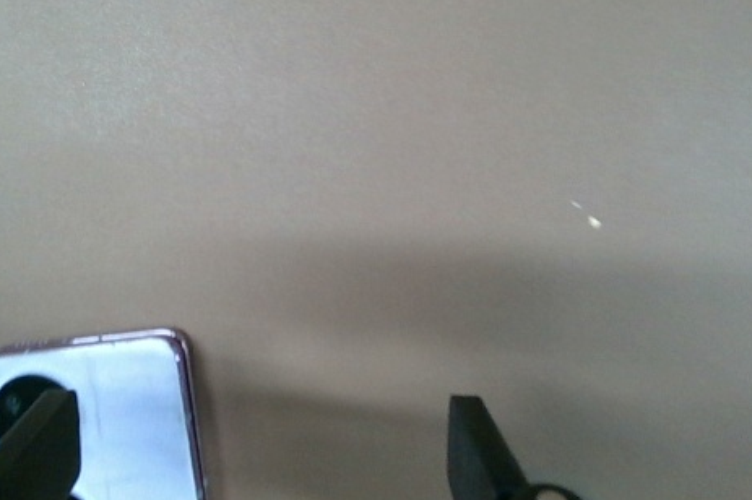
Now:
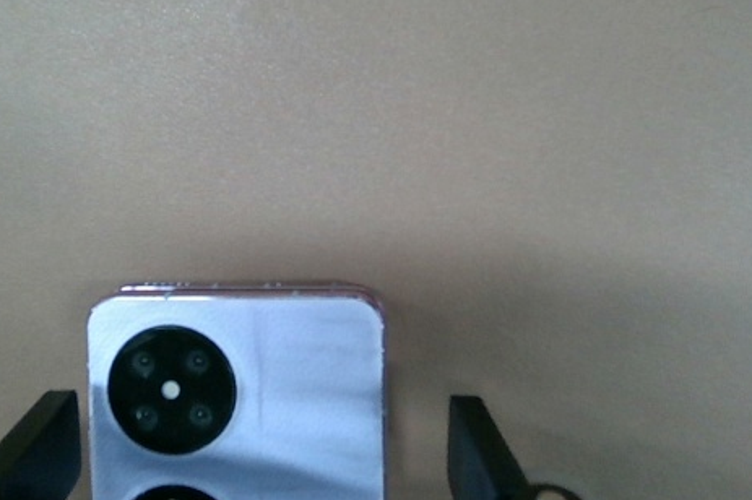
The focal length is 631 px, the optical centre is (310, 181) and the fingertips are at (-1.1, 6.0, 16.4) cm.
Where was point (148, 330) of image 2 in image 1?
[14, 379]
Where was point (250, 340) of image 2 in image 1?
[86, 378]
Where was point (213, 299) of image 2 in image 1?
[56, 353]
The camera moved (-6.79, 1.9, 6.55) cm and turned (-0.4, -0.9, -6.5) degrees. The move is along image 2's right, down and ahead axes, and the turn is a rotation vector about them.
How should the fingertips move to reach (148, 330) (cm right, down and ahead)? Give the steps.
Match in image 1: (14, 379)
Lens distortion: small
With the camera's turn undone = (14, 379) rotated by (0.4, 0.9, 6.5) degrees = (7, 339)
Shift in x = 7 - 148 = -141 px
Pixels from centre = 7 - 310 = -303 px
Depth = (focal length * move right - pixels from centre * move ahead) / shift = (631 * (-6.79) - (-303) * 6.55) / (-141) = (-4284.49 - (-1984.65)) / (-141) = -2299.84 / (-141) = 16.3 cm
Right of the camera = (x - centre x) * depth / focal length = (148 - 310) * 16.3 / 631 = -4.2 cm
Down from the camera = (y - centre y) * depth / focal length = (330 - 181) * 16.3 / 631 = 3.8 cm
Offset = (right, down, depth) - fingertips = (-4.2, 3.8, 16.3) - (-1.1, 6.0, 16.4) = (-3.1, -2.2, -0.1) cm
Between the fingers? no
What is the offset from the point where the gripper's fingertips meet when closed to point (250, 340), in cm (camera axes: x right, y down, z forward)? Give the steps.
Match in image 1: (86, 378)
Lens distortion: small
With the camera's turn undone = (86, 378) rotated by (0.4, 0.9, 6.5) degrees = (77, 346)
Shift in x = 77 - 250 = -173 px
Pixels from centre = 77 - 310 = -233 px
Depth = (focal length * move right - pixels from centre * move ahead) / shift = (631 * (-6.79) - (-233) * 6.55) / (-173) = (-4284.49 - (-1526.15)) / (-173) = -2758.34 / (-173) = 15.9 cm
Right of the camera = (x - centre x) * depth / focal length = (250 - 310) * 15.9 / 631 = -1.5 cm
Down from the camera = (y - centre y) * depth / focal length = (340 - 181) * 15.9 / 631 = 4.0 cm
Offset = (right, down, depth) - fingertips = (-1.5, 4.0, 15.9) - (-1.1, 6.0, 16.4) = (-0.4, -2.0, -0.5) cm
Between the fingers? no
